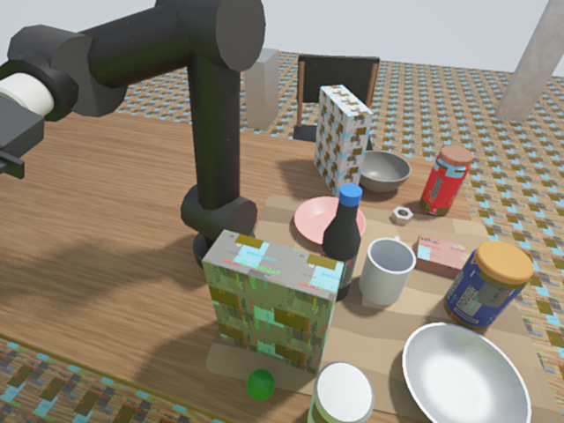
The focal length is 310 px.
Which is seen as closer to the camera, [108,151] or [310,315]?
[310,315]

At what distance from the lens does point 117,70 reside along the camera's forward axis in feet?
1.272

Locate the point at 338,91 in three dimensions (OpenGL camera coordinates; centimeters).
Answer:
(13.5, 28.7, -73.8)

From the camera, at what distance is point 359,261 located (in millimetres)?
629

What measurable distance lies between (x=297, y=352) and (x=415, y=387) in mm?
176

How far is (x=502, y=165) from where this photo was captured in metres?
2.385

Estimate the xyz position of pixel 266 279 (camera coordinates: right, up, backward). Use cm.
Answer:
(-1.7, -7.7, -35.1)

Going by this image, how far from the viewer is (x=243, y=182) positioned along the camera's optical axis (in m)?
0.831

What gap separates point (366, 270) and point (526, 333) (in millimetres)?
280

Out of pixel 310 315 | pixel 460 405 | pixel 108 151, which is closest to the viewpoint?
pixel 310 315

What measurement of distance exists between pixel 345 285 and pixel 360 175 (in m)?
0.327

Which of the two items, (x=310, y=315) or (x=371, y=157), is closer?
(x=310, y=315)

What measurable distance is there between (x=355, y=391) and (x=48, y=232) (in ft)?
2.334

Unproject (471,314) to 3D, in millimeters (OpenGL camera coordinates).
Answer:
(301, -164, -494)

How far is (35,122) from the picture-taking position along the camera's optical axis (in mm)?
319

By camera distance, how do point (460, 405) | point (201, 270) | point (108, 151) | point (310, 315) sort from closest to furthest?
point (310, 315) → point (460, 405) → point (201, 270) → point (108, 151)

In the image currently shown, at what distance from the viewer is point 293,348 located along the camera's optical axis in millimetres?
435

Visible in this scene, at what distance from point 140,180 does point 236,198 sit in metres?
0.432

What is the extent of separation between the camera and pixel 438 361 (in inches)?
18.80

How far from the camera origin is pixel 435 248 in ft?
2.036

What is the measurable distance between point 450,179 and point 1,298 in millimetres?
905

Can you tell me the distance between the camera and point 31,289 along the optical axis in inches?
22.79

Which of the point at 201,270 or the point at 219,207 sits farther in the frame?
the point at 201,270
